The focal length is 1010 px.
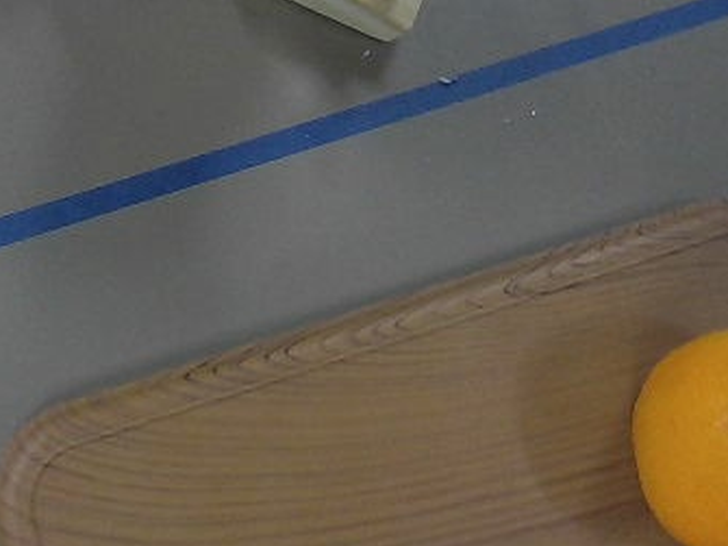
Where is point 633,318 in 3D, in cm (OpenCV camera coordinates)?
(9.5, 1.6, 37.2)

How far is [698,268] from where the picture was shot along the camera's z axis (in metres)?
0.381

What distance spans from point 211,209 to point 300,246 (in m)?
0.034

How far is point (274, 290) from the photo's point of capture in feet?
1.169

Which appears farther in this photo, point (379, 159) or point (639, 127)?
point (639, 127)

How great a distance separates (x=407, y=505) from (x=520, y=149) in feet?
0.455

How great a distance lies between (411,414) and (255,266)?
0.074 meters

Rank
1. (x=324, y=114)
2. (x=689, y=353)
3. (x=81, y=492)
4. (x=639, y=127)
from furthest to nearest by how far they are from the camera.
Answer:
(x=639, y=127) > (x=324, y=114) > (x=689, y=353) > (x=81, y=492)

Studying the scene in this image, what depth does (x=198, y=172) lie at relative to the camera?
1.169 feet

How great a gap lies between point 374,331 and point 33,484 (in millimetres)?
123

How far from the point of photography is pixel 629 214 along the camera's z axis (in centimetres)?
39.2

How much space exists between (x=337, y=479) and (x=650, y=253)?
0.140 meters

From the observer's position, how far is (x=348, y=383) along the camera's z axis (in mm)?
344

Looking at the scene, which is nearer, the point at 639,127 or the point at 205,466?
the point at 205,466

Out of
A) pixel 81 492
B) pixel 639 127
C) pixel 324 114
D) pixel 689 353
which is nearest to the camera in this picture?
pixel 81 492

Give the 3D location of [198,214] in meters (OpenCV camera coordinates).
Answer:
(-0.059, -0.021, 0.354)

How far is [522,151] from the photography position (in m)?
0.386

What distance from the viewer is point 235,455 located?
1.090 feet

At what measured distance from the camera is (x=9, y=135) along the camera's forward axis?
343mm

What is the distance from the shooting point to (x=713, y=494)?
0.324 meters

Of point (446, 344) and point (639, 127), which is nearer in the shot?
point (446, 344)

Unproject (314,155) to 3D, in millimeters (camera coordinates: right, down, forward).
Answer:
(-18, -43, 367)

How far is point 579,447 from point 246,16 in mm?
195
